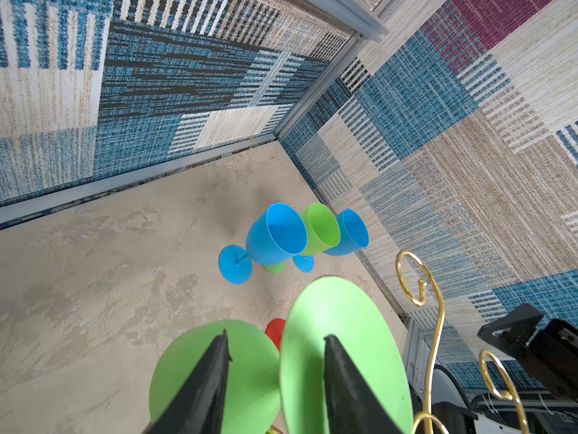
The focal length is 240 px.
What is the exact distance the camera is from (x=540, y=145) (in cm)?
53.2

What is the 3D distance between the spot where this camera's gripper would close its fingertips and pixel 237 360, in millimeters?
46

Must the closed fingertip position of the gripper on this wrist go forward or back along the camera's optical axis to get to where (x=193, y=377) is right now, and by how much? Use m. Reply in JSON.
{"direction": "back", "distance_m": 0.024}

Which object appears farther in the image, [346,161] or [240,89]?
[346,161]

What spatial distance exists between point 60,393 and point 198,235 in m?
0.26

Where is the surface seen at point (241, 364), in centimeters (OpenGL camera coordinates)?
(-2.5, -7.2, -12.7)

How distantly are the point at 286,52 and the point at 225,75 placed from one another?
0.15 m

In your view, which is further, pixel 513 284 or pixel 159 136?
pixel 513 284

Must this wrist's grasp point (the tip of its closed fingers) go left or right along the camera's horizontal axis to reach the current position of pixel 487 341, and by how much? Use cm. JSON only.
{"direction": "right", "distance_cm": 25.4}

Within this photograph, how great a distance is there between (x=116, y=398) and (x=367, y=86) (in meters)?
0.78

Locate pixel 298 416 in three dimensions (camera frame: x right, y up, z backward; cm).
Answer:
(0.3, -6.0, -8.1)

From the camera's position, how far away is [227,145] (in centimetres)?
65.5

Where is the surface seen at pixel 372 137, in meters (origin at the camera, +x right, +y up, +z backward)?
(0.234, 0.212, -0.696)

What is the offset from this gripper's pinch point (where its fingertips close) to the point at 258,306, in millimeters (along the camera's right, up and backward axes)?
(-57, -117, -387)

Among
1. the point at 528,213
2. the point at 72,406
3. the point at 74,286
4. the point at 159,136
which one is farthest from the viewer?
the point at 528,213

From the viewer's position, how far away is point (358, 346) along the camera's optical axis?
11.2cm

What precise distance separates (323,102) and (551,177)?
54.7 centimetres

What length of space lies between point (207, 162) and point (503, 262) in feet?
2.55

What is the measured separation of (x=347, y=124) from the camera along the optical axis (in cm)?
71.9

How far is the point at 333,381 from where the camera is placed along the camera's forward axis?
0.263 ft

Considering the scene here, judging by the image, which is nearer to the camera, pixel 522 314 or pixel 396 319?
pixel 522 314

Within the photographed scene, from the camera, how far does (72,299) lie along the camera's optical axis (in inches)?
12.13

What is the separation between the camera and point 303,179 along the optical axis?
0.78 m

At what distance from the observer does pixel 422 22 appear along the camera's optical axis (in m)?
0.55

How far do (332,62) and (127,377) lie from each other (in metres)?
0.75

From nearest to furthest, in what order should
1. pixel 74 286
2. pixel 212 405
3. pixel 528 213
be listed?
pixel 212 405 → pixel 74 286 → pixel 528 213

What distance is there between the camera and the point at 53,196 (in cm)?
34.8
